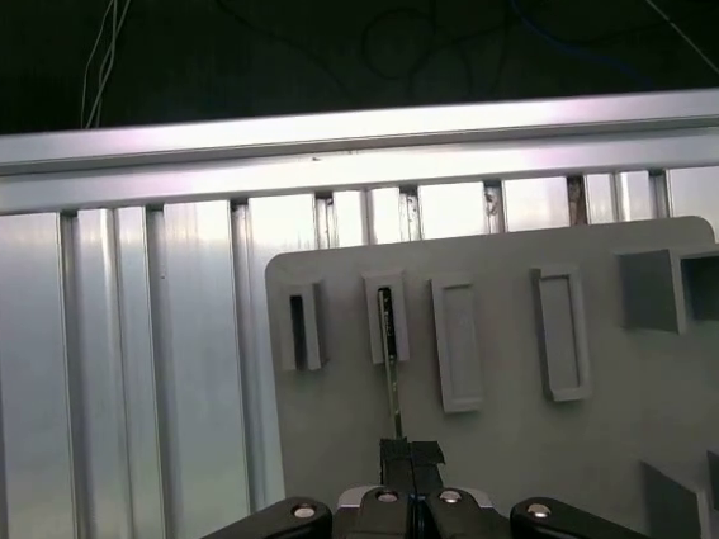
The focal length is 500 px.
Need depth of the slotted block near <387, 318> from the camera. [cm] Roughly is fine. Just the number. 21
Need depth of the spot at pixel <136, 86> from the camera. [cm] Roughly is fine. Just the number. 108
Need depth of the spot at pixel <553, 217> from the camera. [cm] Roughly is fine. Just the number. 23
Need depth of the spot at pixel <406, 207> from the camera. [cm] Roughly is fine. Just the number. 24
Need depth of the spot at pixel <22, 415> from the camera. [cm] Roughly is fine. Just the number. 24
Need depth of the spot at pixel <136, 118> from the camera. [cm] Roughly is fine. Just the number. 107
